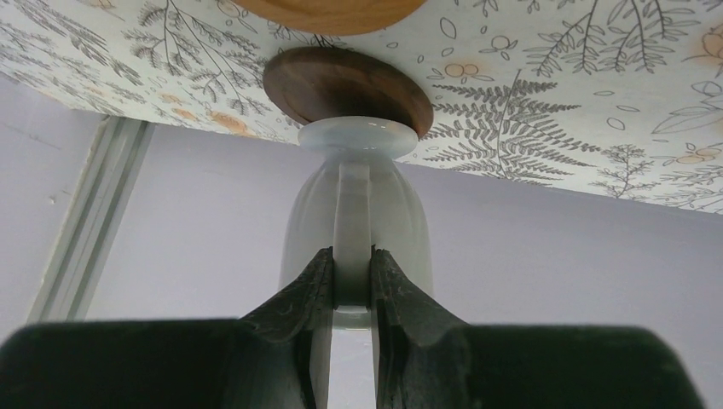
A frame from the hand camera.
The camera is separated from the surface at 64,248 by 350 millimeters.
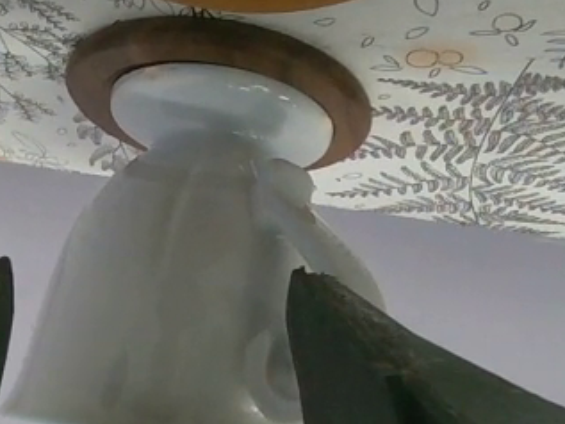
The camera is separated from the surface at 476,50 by 190 millimeters.
